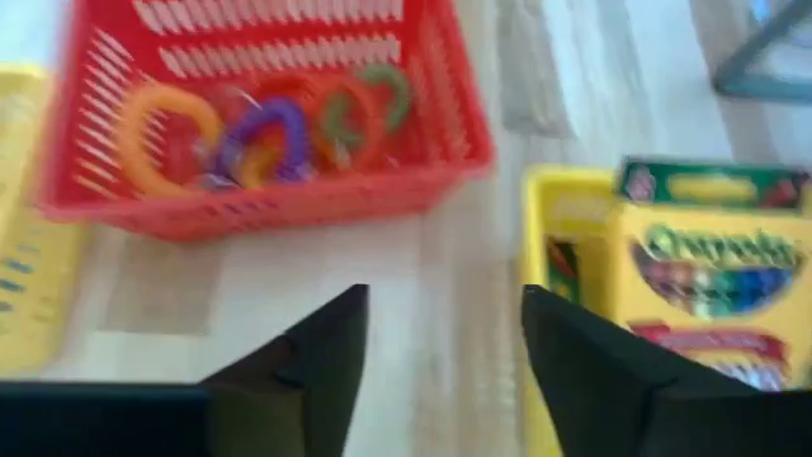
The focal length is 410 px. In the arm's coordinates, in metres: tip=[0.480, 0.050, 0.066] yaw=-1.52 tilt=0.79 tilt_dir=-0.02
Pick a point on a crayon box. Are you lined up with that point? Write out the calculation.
Crayon box: at (718, 265)
Where the gripper would land if lowered straight down: (418, 345)
Offset right in the picture ≈ 0.099 m
Offset up in the picture ≈ 0.019 m
Picture right, in the arm's axes = (cos(yaw), sin(yaw)) = (cos(-1.52), sin(-1.52)) = (0.051, -0.999)
Picture up, in the arm's axes = (-sin(yaw), cos(yaw)) = (0.999, 0.051)
Move = offset right · picture right + offset up · picture up = 0.099 · (0.051, -0.999) + 0.019 · (0.999, 0.051) = (0.024, -0.098) m
New position = tip + move = (0.480, 0.050) + (0.024, -0.098) = (0.504, -0.048) m
Distance to move = √(0.024² + (-0.098)²) = 0.101 m
Lined up (within 0.02 m)? 0.101 ≥ 0.02, so no
